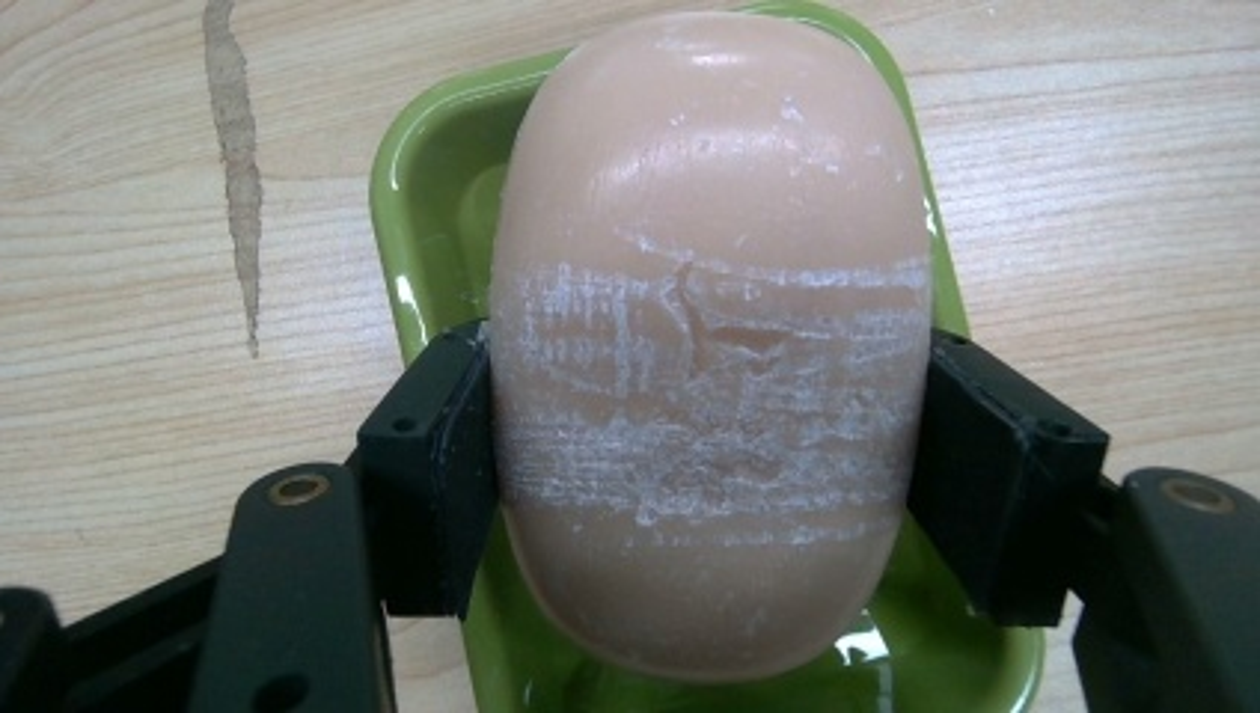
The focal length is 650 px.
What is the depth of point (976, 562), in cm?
7.3
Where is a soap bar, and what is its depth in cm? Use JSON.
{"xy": [711, 271], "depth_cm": 6.7}
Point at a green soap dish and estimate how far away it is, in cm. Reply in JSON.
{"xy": [925, 658], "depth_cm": 11.5}
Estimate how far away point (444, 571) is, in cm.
7.0
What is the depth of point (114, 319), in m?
0.15
